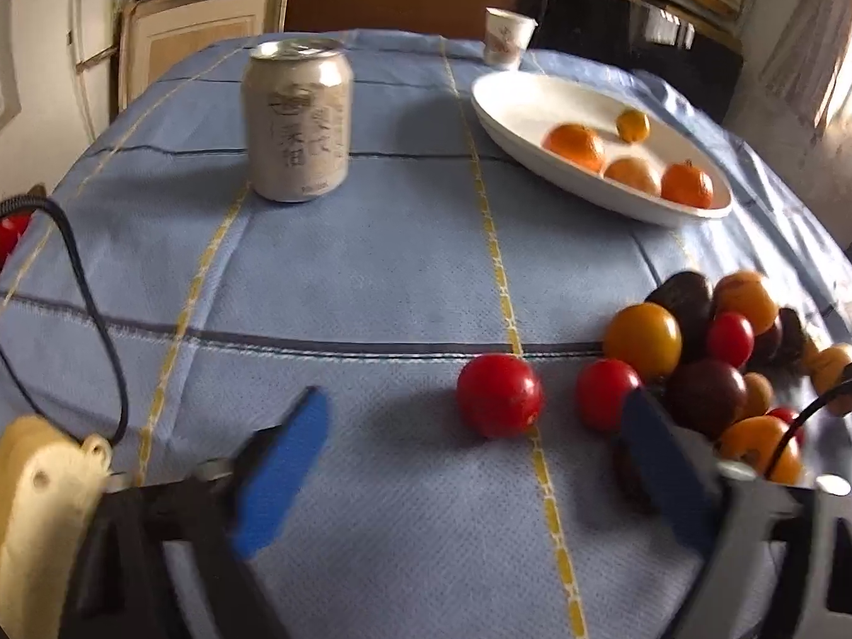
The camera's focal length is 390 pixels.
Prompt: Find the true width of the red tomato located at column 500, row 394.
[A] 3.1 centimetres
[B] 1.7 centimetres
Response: A

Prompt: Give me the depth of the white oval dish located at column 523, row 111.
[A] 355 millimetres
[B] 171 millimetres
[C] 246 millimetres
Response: A

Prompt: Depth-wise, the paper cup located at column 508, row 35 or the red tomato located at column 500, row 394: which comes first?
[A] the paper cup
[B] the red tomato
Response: B

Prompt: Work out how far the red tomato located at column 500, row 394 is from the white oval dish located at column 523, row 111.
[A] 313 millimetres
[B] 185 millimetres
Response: A

